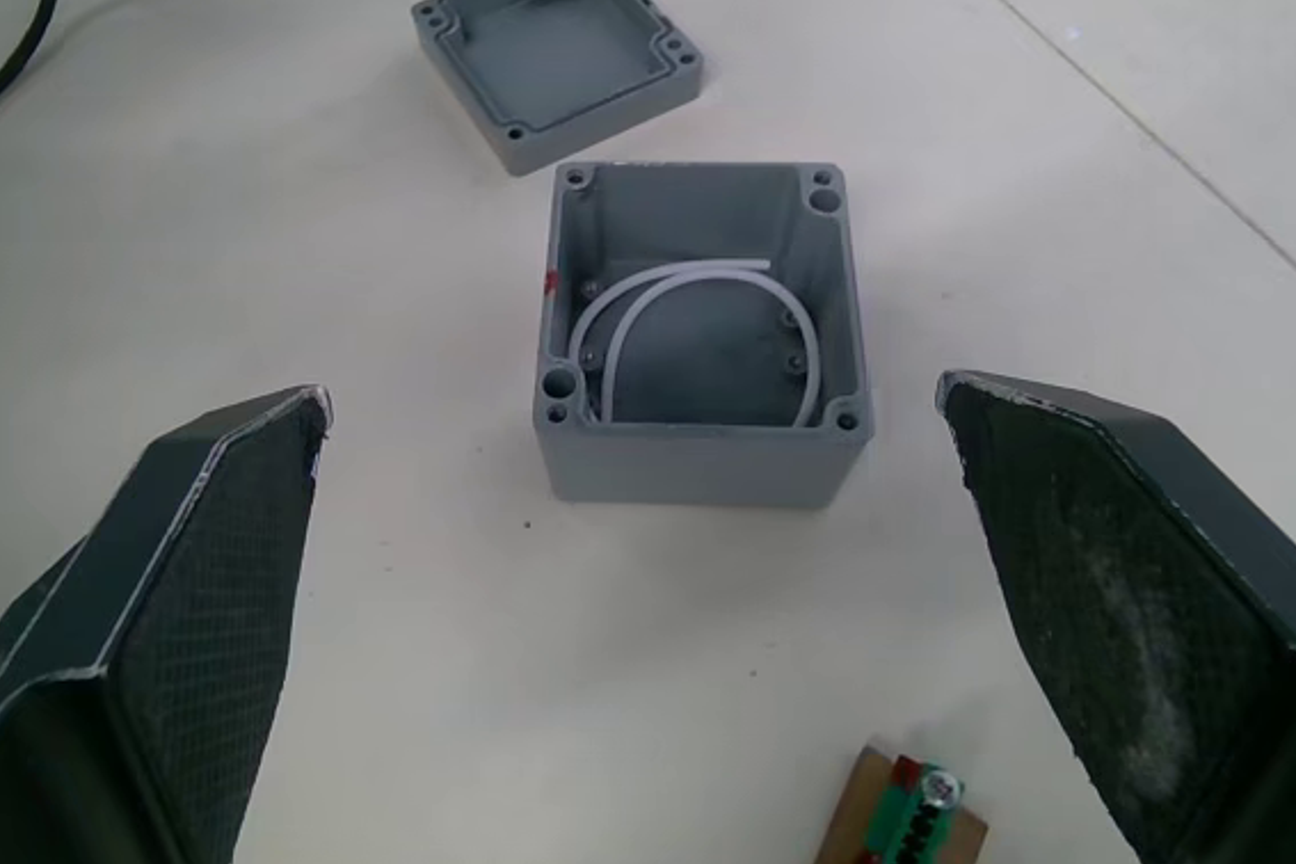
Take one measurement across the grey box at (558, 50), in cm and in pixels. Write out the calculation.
Real size ≈ 7.1 cm
Opposite edges: (457, 96), (655, 7)
Size in pixels = √((655 - 457)² + (96 - 7)²) = 217 px
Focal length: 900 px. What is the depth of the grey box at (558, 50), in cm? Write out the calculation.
Distance from the camera = focal length · real size / size in pixels = 900 · 7.1 / 217 = 29.4 cm
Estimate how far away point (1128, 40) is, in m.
0.279
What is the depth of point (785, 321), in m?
0.222
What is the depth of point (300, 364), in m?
0.247
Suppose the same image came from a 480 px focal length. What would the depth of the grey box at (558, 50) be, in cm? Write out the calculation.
Distance from the camera = focal length · real size / size in pixels = 480 · 7.1 / 217 = 15.7 cm
